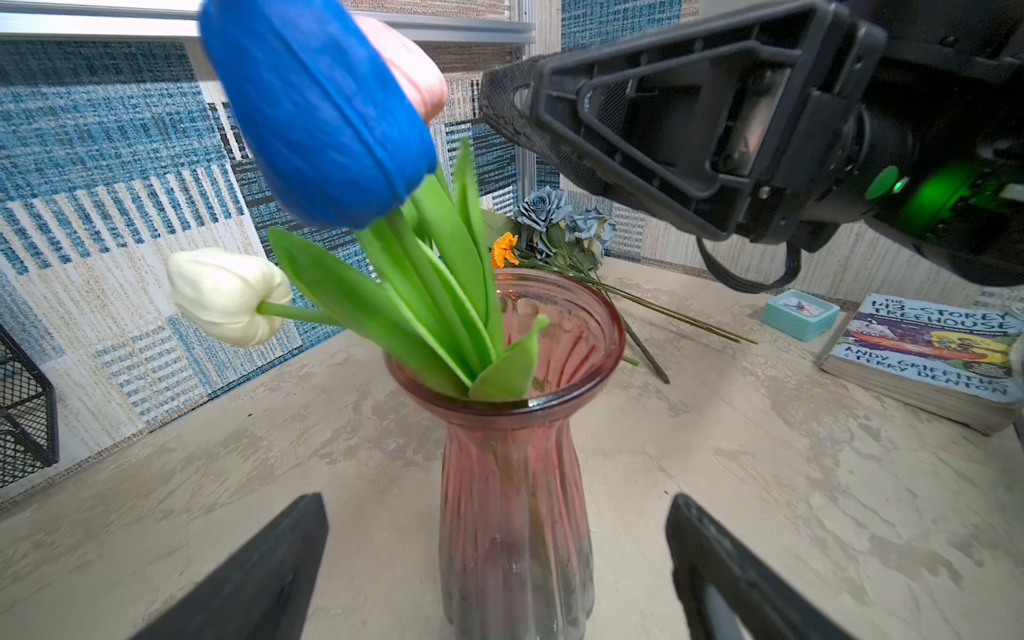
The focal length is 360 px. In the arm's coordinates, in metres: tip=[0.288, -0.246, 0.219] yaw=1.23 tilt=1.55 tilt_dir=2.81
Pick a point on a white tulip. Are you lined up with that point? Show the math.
White tulip: pixel (224, 294)
Where the gripper would land if lowered straight down: below the image
Offset right in the image ≈ -0.092 m
Offset up in the image ≈ 0.058 m
Image right, in the arm's axes = (cos(yaw), sin(yaw)) = (cos(1.23), sin(1.23)) = (0.334, 0.942)
Image up, in the arm's axes = (-sin(yaw), cos(yaw)) = (-0.942, 0.334)
Move = offset right * image right + offset up * image up = -0.092 * (0.334, 0.942) + 0.058 * (-0.942, 0.334) = (-0.085, -0.067) m
Goal = tip + move = (0.288, -0.246) + (-0.085, -0.067) = (0.203, -0.313) m
Length of the move = sqrt((-0.085)^2 + (-0.067)^2) = 0.108 m
Lined up (within 0.02 m)? 0.108 >= 0.02, so no
